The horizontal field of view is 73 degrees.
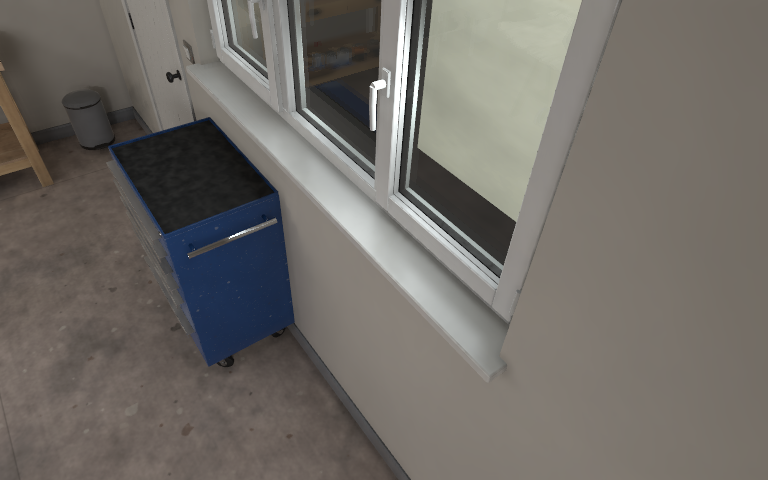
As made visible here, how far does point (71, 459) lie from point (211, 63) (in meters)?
1.810

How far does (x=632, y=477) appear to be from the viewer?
101.5cm

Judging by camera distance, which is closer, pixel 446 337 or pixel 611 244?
pixel 611 244

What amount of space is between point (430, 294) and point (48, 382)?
83.52 inches

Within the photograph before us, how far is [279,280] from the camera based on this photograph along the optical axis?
2.372 m

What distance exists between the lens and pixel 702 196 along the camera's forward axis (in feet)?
2.250

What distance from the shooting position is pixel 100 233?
3.218m

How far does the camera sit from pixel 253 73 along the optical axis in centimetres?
200.1

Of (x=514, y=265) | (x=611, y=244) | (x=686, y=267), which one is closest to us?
(x=686, y=267)

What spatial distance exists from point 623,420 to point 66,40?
13.500ft

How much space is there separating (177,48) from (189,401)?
1.653 meters

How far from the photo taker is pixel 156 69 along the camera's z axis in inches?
117.32

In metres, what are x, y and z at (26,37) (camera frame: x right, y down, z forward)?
(-2.383, -1.350, 3.451)

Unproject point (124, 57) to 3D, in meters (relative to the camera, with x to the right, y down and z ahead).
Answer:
(-1.817, -1.278, 3.625)

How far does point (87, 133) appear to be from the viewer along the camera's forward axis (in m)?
3.749

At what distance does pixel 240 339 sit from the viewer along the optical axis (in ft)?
8.044

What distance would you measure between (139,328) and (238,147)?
1172 millimetres

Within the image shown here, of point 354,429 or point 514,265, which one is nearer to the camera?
point 514,265

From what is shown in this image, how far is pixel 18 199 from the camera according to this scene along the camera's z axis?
3414 millimetres

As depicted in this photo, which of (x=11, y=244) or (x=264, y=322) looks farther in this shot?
(x=11, y=244)

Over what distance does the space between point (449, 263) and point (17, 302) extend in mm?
2610

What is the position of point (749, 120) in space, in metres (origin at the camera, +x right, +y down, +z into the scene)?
(0.428, -0.140, 0.606)

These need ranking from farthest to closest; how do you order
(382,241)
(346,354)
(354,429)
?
(354,429) → (346,354) → (382,241)
